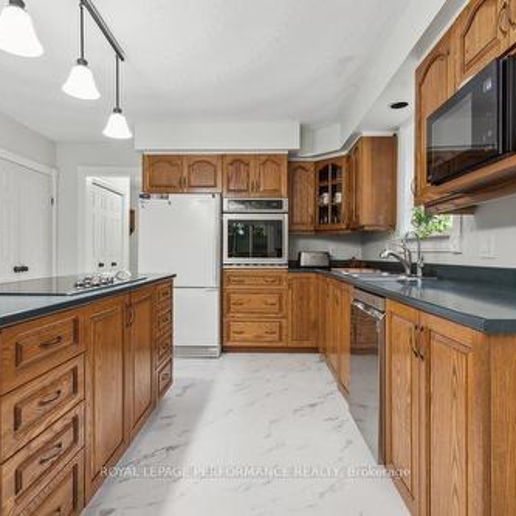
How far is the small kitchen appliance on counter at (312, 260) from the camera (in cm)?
427.0
